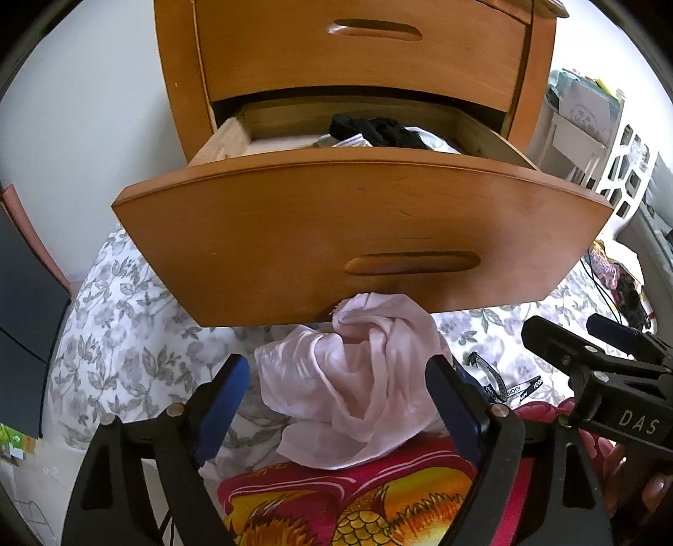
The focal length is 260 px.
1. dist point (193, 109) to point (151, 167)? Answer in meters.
0.578 m
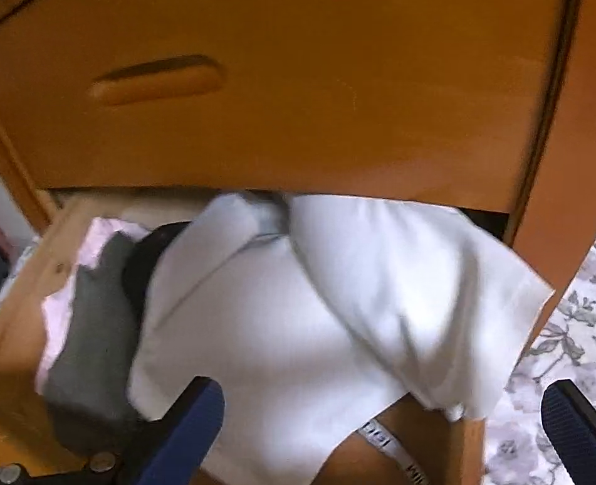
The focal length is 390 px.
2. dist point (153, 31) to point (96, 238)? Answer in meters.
0.232 m
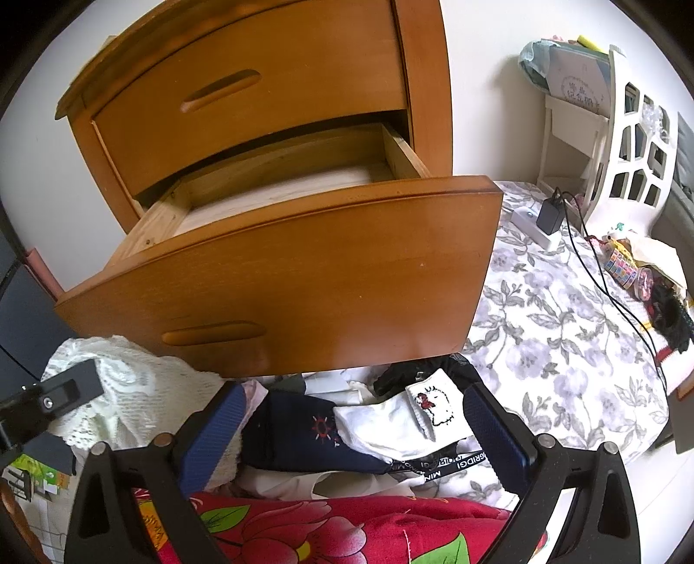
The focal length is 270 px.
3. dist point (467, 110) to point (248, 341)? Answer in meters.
0.676 m
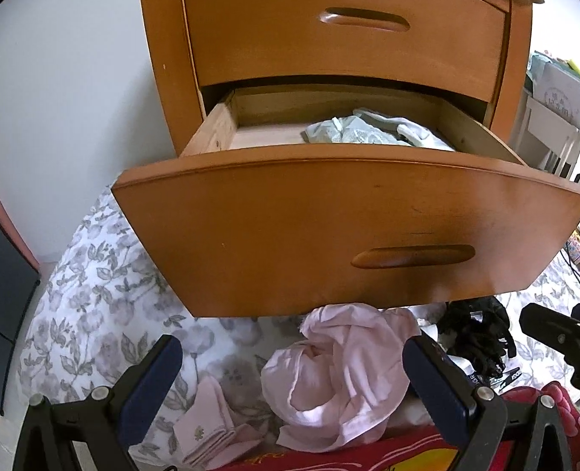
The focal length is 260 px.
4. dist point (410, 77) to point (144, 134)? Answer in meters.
0.701 m
